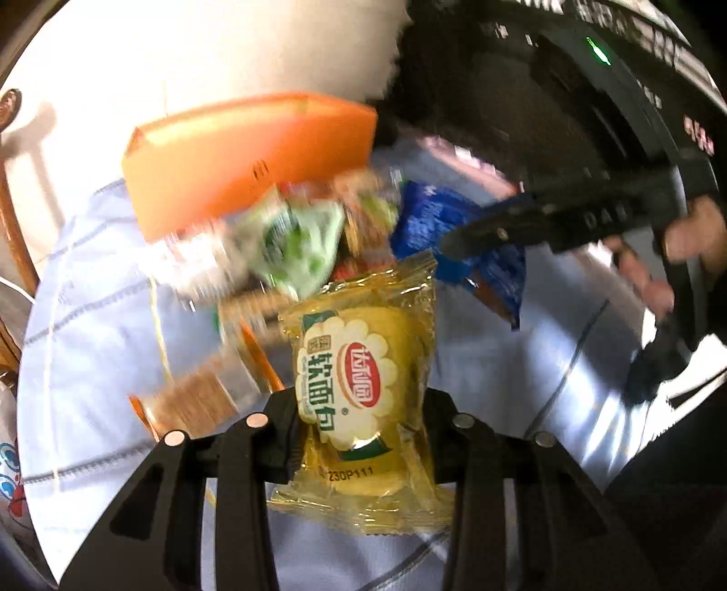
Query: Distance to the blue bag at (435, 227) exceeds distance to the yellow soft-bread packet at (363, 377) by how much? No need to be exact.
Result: 6 centimeters
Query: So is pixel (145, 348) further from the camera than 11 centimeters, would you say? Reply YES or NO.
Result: YES
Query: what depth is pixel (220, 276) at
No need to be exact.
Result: 18 centimeters
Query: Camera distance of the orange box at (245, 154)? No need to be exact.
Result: 26 centimeters
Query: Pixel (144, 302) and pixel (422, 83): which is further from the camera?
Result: Pixel (422, 83)
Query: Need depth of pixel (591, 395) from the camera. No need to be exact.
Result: 20 centimeters
